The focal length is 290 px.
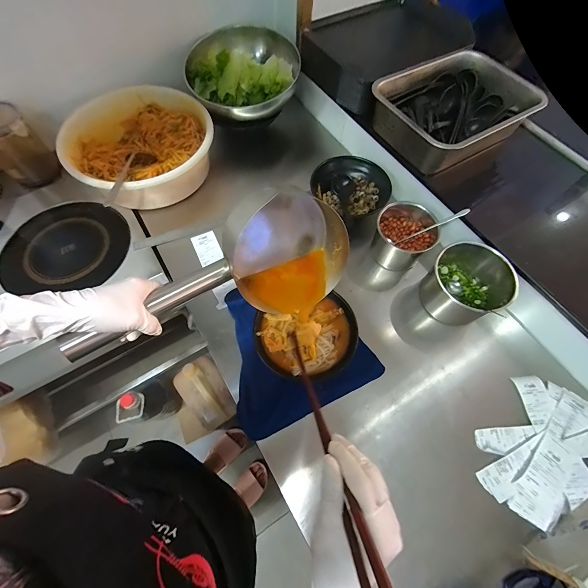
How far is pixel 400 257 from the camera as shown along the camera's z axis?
2.202 ft

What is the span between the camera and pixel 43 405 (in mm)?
1022

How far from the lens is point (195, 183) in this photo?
751 mm

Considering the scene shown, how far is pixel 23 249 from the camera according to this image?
70.5 centimetres

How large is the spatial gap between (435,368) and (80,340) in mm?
1013

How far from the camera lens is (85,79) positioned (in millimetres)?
681

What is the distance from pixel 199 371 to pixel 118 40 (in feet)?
3.006

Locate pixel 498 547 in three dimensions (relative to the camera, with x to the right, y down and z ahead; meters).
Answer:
(0.330, 0.409, 0.472)

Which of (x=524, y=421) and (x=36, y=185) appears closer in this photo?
(x=524, y=421)

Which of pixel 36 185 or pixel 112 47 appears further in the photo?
pixel 36 185

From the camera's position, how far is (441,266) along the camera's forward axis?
662 mm

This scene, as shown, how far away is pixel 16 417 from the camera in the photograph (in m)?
0.852

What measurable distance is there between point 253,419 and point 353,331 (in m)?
0.245

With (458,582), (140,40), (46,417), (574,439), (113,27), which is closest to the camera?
(458,582)

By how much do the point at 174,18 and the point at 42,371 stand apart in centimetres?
87.4

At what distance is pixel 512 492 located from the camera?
49.6cm

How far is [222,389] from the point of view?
1.030 meters

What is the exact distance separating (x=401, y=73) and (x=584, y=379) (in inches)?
30.79

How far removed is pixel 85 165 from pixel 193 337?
88.3cm

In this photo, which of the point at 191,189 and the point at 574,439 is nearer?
the point at 574,439

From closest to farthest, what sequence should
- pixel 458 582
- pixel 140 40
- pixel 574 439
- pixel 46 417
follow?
1. pixel 458 582
2. pixel 574 439
3. pixel 140 40
4. pixel 46 417

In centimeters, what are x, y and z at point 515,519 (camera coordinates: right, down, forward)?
(36.8, 37.4, 48.6)

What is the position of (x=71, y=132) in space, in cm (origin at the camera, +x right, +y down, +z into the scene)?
(-55.6, -40.3, 73.1)
